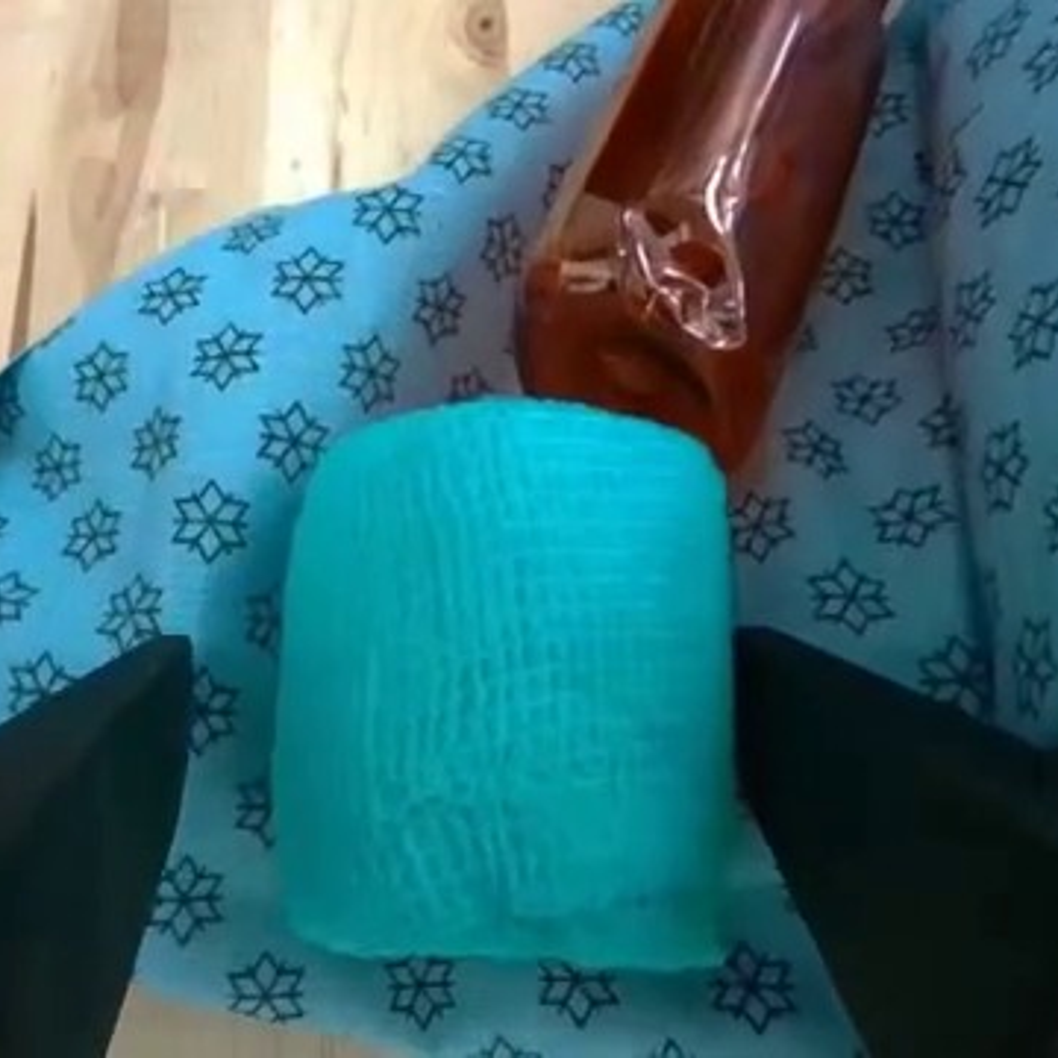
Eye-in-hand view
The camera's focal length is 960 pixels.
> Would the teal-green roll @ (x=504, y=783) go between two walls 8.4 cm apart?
Yes
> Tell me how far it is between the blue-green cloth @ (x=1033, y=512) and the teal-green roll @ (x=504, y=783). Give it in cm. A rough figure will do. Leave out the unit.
6
